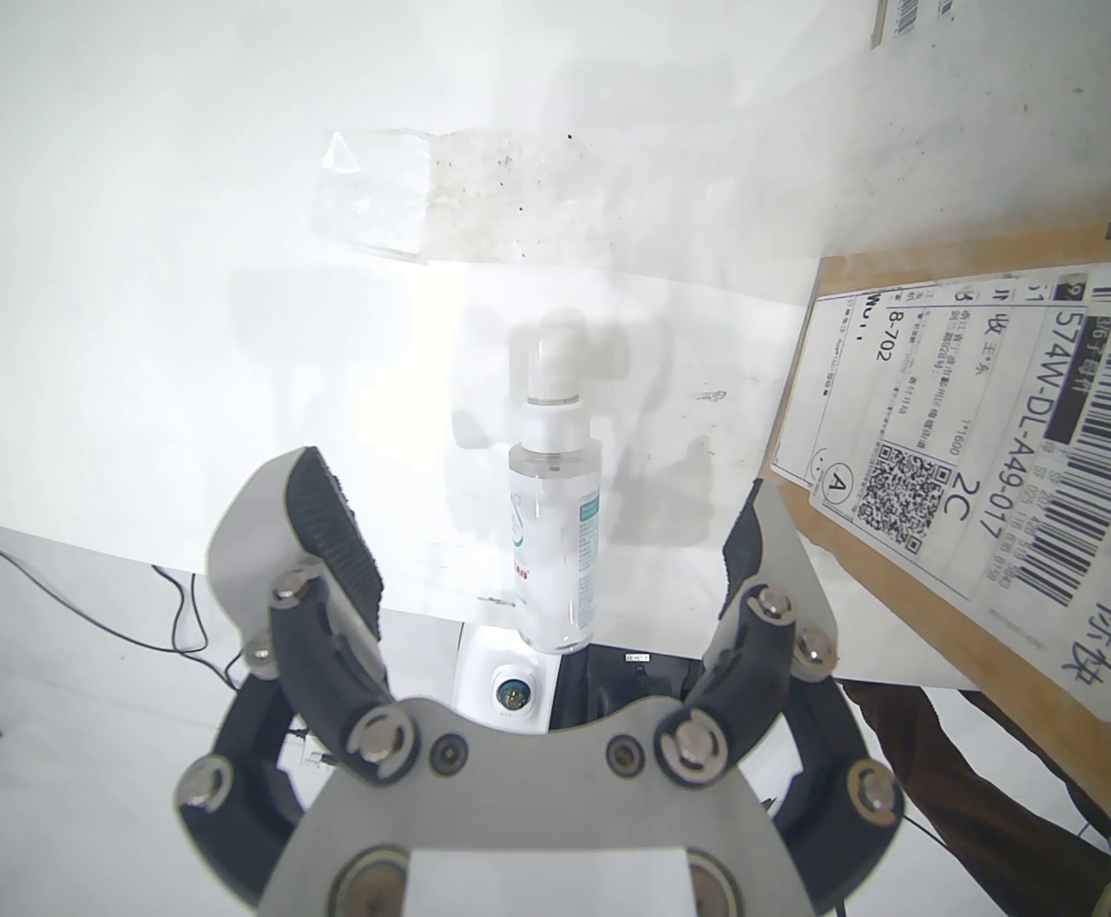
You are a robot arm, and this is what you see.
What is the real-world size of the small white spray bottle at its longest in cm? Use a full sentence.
The object referred to as the small white spray bottle is roughly 15.3 centimetres long.
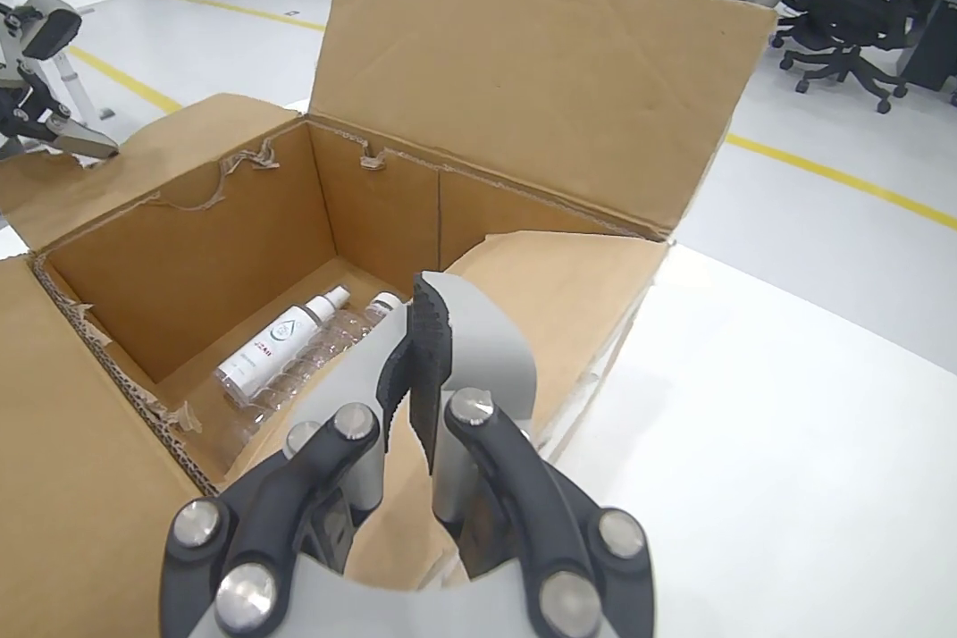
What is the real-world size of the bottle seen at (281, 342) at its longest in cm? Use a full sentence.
The object referred to as the bottle seen at (281, 342) is roughly 13.4 centimetres long.
